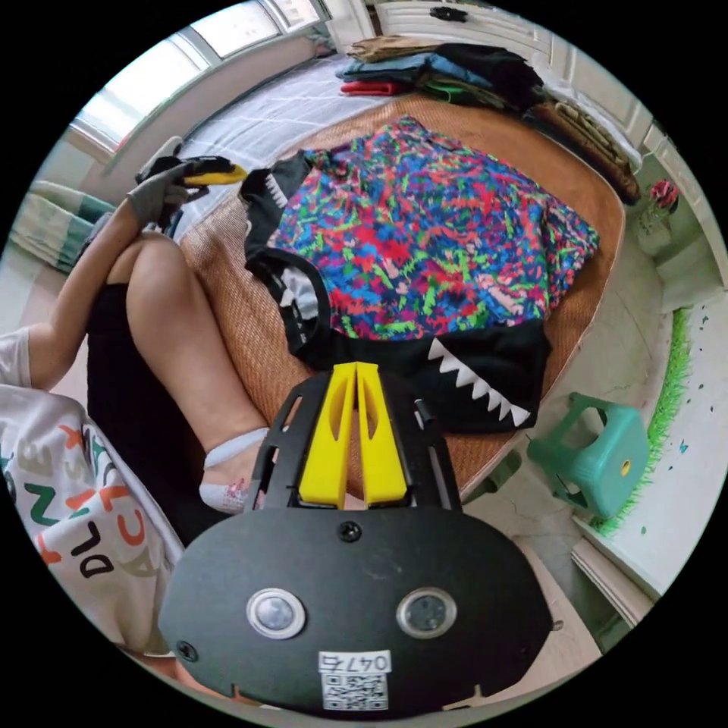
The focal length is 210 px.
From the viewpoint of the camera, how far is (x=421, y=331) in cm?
27.1

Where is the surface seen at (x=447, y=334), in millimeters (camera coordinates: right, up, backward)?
(105, 45, -260)

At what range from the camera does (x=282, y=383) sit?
0.364 metres

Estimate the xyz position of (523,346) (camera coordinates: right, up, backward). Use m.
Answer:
(0.201, 0.028, -0.228)

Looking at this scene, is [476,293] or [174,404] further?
[174,404]

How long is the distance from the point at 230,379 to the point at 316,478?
37.7 centimetres

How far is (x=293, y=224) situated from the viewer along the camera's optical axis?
0.328 metres

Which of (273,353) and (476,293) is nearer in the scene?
(476,293)

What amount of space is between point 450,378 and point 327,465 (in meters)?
0.240

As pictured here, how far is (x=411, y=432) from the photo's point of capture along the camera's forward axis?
3.11 inches

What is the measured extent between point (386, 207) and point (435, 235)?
0.317 ft

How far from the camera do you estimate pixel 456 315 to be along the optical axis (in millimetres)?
258

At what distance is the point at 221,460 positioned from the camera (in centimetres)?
30.2

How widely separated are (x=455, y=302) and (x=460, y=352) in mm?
65

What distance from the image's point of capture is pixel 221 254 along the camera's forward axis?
0.404 m

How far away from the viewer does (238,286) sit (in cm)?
38.9

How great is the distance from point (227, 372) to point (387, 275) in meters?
0.333

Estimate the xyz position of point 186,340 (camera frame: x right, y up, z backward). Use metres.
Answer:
(-0.337, 0.054, -0.314)

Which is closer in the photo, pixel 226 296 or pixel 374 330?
pixel 374 330

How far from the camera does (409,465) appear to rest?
68 mm

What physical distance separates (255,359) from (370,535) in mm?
399
